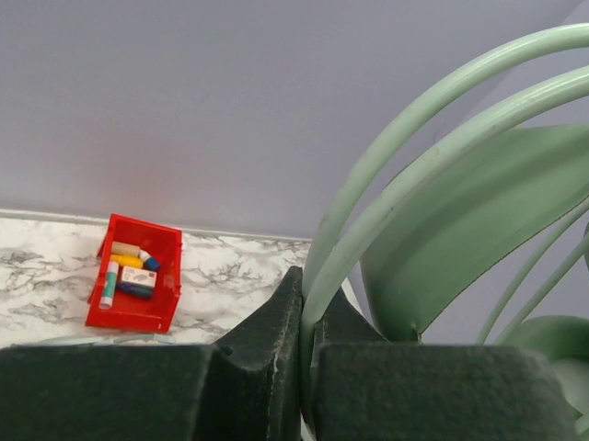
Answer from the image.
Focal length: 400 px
Which lies at the greater depth: the spot at pixel column 273, row 252 or the spot at pixel column 145, row 186?
Answer: The spot at pixel column 273, row 252
Given the spot at pixel column 213, row 173 and the spot at pixel column 176, row 71, return the one farther from the camera.
Answer: The spot at pixel column 213, row 173
Along the viewing direction, how far away is the spot at pixel column 158, row 213?
Answer: Around 811 mm
At what distance from the camera does the spot at pixel column 430, row 101 appear?
Answer: Around 94 mm
Checking: how far is the spot at pixel column 240, row 52 from my camera right now?
Answer: Around 580 mm
